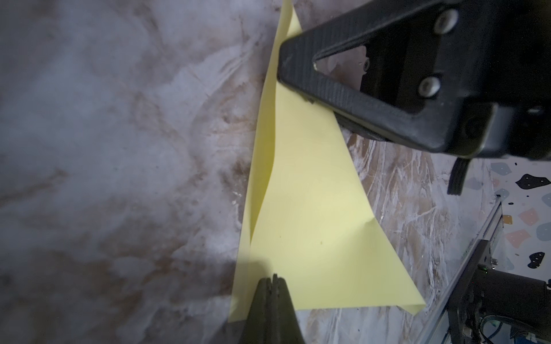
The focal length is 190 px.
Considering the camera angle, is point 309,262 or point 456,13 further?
point 309,262

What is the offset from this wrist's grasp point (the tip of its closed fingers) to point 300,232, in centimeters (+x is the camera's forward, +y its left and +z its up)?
(1.0, -1.5, 2.2)

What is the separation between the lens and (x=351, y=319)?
0.425 ft

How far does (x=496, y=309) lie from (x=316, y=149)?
1.192ft

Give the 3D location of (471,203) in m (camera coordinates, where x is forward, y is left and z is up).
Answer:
(0.298, -0.308, -0.038)

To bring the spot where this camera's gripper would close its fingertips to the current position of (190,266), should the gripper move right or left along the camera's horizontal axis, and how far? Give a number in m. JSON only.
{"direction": "left", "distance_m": 0.032}

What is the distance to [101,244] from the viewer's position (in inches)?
2.44

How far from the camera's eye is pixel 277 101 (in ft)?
0.315

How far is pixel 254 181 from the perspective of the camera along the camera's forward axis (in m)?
0.093

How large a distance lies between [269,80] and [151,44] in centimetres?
5.0

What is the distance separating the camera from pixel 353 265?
0.127 m

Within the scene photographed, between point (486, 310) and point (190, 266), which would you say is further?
point (486, 310)

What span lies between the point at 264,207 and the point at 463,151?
0.085 m

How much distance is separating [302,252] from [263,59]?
97 millimetres

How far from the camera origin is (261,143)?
94mm

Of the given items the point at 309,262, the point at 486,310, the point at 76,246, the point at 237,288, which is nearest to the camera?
the point at 76,246

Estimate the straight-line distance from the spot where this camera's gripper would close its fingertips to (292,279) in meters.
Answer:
0.012

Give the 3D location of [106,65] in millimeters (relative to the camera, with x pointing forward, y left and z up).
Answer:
(64, 55, 35)

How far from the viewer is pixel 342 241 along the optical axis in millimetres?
122

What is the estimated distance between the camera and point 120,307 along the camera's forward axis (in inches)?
2.52

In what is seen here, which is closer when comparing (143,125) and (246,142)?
(143,125)

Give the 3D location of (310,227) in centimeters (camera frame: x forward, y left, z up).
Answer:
(10.9, -2.2, -2.7)

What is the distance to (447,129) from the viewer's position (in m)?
0.077

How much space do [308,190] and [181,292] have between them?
0.240 feet

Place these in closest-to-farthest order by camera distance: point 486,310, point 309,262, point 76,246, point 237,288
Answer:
point 76,246 < point 237,288 < point 309,262 < point 486,310

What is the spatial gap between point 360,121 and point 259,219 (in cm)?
6.3

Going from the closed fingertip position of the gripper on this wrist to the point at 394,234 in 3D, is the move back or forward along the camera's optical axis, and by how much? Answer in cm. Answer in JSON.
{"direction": "forward", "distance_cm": 6.9}
